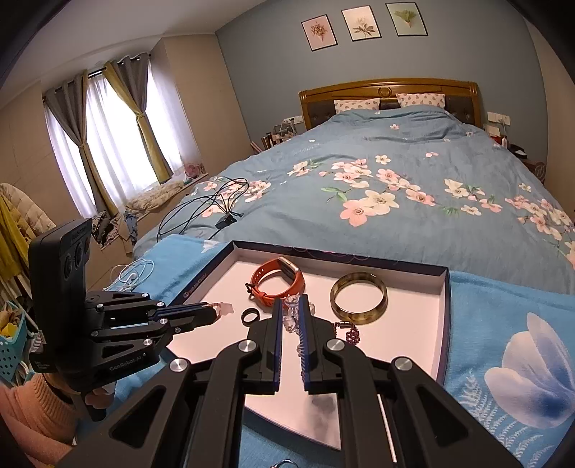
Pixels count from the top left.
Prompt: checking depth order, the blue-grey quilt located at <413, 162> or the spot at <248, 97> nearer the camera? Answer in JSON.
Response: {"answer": "blue-grey quilt located at <413, 162>"}

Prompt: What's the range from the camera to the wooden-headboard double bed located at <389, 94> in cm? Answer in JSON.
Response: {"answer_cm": 144.5}

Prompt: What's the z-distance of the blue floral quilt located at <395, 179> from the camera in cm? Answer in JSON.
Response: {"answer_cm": 60.7}

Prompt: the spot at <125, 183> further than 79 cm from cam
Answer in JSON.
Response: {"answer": true}

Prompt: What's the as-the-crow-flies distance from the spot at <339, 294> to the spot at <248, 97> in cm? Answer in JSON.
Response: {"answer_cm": 289.5}

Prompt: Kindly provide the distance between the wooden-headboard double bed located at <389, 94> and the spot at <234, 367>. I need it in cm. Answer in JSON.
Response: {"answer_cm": 217.4}

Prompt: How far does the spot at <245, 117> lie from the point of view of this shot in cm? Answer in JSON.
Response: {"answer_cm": 251.7}

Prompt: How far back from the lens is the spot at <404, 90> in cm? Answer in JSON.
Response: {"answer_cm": 134.2}

